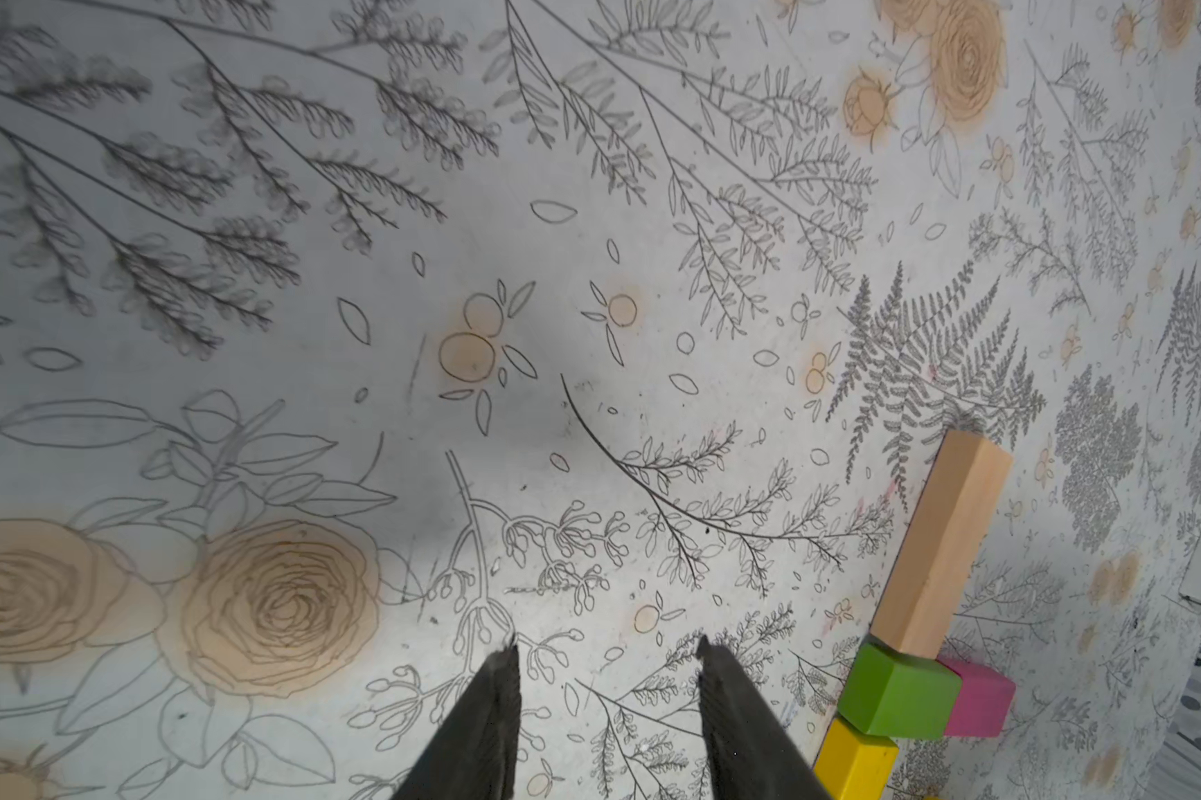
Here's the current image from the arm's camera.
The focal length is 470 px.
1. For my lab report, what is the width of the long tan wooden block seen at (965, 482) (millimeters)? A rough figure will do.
29mm
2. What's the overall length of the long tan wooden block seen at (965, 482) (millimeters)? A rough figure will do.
87mm
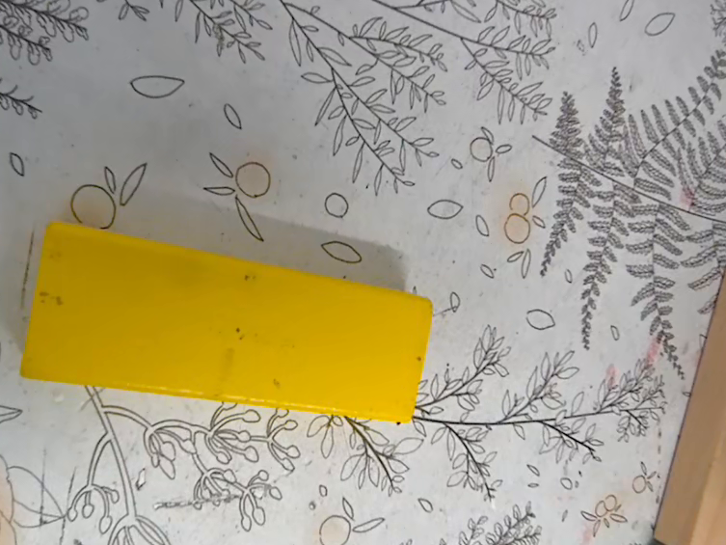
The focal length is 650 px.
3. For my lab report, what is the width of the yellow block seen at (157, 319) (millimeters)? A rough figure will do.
29mm
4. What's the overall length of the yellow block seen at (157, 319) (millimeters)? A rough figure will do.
88mm
